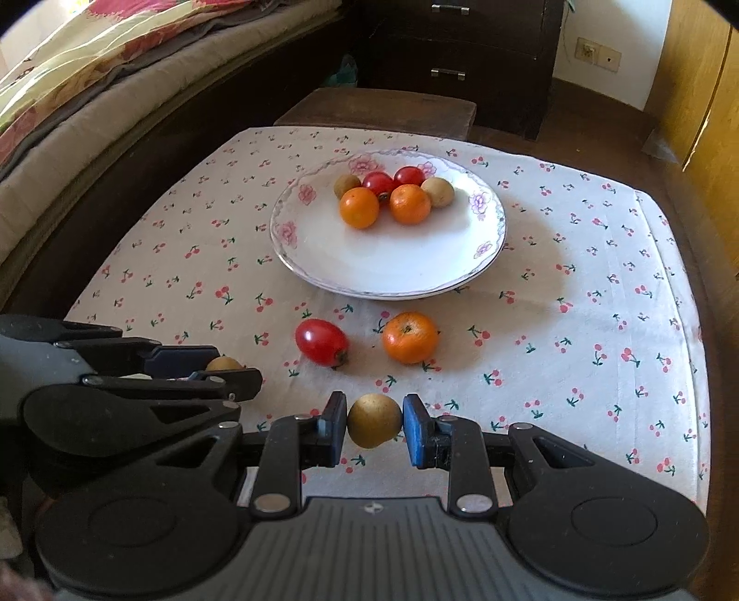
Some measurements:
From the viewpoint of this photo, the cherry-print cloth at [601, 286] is 24 centimetres away.
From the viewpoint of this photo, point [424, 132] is 39 centimetres away.
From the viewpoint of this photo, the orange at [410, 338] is 21 centimetres away.
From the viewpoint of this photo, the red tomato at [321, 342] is 21 centimetres away.
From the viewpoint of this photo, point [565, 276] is 25 centimetres away.
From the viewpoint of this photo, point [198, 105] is 39 centimetres away.
